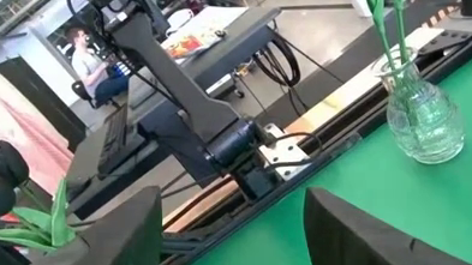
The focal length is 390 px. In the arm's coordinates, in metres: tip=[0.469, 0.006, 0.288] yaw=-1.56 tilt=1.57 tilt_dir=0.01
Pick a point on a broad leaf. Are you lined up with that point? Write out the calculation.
Broad leaf: at (39, 218)
Where the gripper would land, going straight down: below the picture
Offset right in the picture ~ -0.219 m
Offset up in the picture ~ 0.224 m
Picture right, in the arm's axes = (cos(yaw), sin(yaw)) = (cos(-1.56), sin(-1.56)) = (0.011, -1.000)
Picture up, in the arm's axes = (-sin(yaw), cos(yaw)) = (1.000, 0.011)
Move = offset right * picture right + offset up * picture up = -0.219 * (0.011, -1.000) + 0.224 * (1.000, 0.011) = (0.222, 0.221) m
Goal = tip + move = (0.469, 0.006) + (0.222, 0.221) = (0.691, 0.227) m
Length of the move = sqrt(0.222**2 + 0.221**2) = 0.313 m
Lined up (within 0.02 m)? 0.313 >= 0.02, so no
